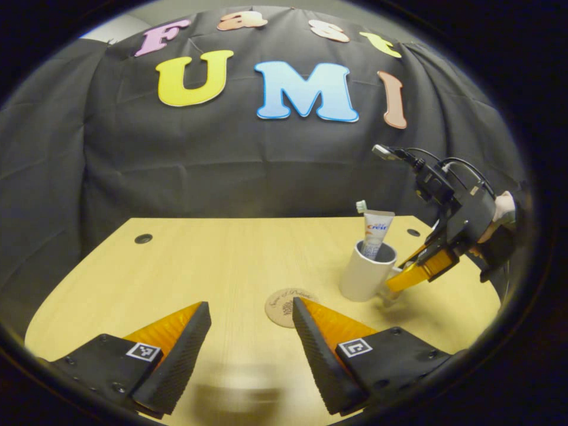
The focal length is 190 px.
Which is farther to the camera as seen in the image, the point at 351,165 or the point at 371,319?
the point at 351,165

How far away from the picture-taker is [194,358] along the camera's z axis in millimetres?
74

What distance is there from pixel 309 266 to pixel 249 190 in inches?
17.30

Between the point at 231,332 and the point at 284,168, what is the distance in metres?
0.639

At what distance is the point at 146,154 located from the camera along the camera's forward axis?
2.055 ft

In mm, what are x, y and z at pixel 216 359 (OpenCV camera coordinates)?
(-83, 243, 184)

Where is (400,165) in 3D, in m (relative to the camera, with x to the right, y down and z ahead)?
(0.561, -0.248, 0.749)

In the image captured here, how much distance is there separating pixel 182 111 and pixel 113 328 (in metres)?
0.839

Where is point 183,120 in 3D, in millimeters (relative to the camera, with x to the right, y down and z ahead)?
(-383, -435, 601)

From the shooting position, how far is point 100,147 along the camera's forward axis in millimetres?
561

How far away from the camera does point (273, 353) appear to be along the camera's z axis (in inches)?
8.25

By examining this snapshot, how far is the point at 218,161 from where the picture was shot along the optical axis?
68.2cm

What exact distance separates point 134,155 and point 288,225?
2.468 feet

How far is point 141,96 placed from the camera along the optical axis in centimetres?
51.7

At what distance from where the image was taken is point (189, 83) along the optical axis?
1.771ft

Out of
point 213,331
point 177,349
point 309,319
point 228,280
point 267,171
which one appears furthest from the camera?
point 267,171

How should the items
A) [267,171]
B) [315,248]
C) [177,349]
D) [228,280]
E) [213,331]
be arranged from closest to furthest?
[177,349] < [213,331] < [228,280] < [315,248] < [267,171]

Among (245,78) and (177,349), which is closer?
(177,349)

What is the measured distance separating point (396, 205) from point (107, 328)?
1120 mm

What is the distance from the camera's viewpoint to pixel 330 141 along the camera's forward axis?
0.691 m

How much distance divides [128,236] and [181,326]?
0.595 metres

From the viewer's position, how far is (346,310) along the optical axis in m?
0.301
